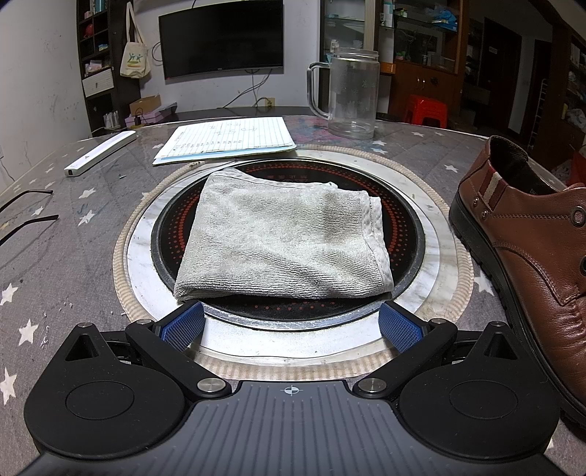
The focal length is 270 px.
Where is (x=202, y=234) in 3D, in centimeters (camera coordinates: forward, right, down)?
(18.9, -6.4, -0.4)

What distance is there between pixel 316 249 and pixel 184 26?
93.08 inches

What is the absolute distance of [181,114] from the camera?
2.026 m

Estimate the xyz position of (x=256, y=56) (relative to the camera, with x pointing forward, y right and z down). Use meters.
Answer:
(1.794, -0.278, -1.452)

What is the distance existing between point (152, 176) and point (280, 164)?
151 millimetres

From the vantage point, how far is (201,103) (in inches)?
80.90

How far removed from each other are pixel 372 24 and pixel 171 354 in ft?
6.616

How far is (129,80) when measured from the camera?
173.1 cm

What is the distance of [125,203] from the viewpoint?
0.238 meters

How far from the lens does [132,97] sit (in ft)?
6.087

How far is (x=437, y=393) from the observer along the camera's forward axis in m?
0.051

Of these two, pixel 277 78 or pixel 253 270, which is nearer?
pixel 253 270

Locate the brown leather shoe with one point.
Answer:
(531, 263)

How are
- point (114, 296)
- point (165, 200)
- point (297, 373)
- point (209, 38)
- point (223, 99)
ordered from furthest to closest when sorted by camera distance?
point (223, 99), point (209, 38), point (165, 200), point (114, 296), point (297, 373)

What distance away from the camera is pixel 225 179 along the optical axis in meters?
0.242

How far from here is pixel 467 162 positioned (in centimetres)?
34.4

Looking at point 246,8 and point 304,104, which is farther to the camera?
point 304,104

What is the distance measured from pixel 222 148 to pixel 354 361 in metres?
0.303
